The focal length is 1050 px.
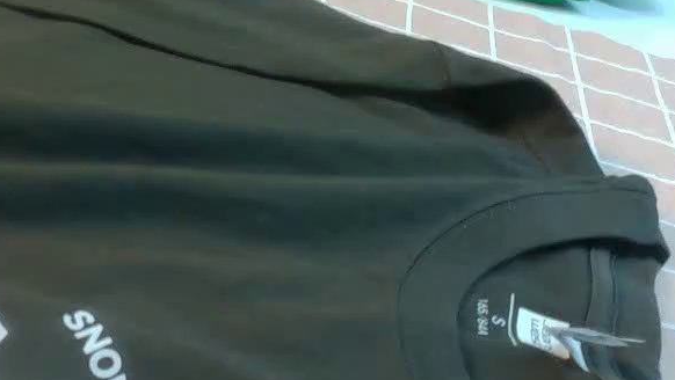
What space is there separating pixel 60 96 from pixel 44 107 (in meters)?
0.013

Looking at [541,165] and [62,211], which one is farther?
[541,165]

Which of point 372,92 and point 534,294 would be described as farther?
point 372,92

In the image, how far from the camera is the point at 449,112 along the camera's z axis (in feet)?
1.599

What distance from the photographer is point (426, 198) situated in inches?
16.36

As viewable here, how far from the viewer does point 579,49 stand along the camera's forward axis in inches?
23.19

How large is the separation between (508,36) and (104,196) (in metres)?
0.286

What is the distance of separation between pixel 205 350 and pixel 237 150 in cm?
11.7

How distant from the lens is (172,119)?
1.345 feet

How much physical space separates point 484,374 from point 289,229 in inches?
3.58

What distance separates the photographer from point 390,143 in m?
0.441

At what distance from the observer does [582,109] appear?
1.729 ft

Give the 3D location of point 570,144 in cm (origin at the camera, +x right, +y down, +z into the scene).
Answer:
(10.4, -2.0, 47.8)

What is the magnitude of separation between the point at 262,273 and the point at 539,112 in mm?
191

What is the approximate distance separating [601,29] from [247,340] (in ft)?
1.256

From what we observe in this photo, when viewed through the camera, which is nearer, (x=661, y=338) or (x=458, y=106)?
(x=661, y=338)

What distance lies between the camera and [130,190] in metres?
0.371

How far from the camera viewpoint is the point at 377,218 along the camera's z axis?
0.400 meters

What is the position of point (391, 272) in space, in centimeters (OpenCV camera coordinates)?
(1.9, 3.0, 37.4)

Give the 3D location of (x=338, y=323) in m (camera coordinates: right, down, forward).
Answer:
(0.000, 0.044, 0.341)

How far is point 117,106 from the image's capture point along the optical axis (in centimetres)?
40.9
